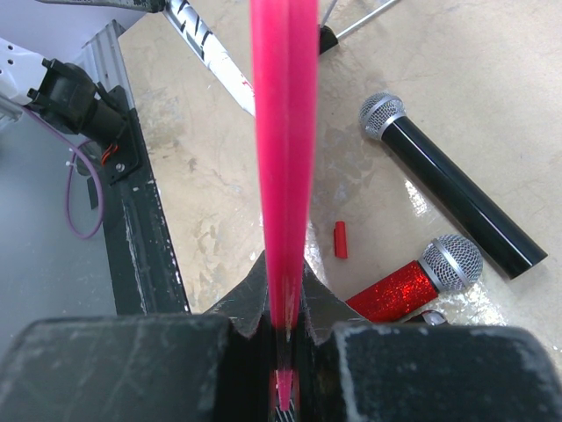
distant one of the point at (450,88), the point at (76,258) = the point at (76,258)
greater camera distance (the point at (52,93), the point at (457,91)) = the point at (52,93)
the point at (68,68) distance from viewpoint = 46.9 cm
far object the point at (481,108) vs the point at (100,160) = the point at (100,160)
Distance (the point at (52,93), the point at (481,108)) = 53.5 cm
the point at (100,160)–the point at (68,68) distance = 16.9 cm
